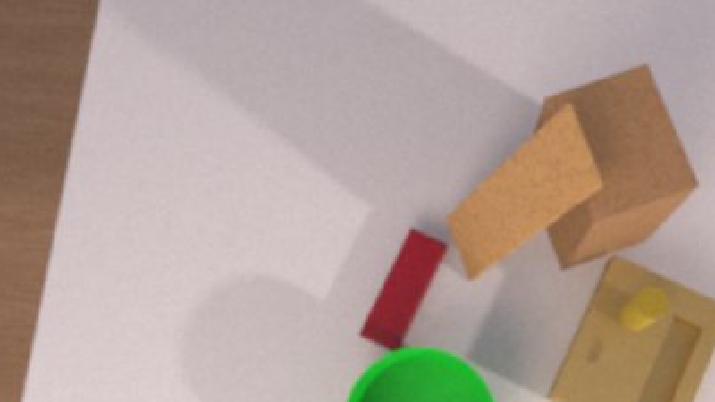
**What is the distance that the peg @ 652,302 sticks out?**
roughly 58 millimeters

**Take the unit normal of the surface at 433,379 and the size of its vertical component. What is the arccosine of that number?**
roughly 0 deg

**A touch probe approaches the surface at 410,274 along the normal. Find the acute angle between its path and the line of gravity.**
roughly 0 deg

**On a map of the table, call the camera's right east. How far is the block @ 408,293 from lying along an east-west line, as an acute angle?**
roughly 64 deg

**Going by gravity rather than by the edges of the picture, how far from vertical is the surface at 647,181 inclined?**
roughly 90 deg

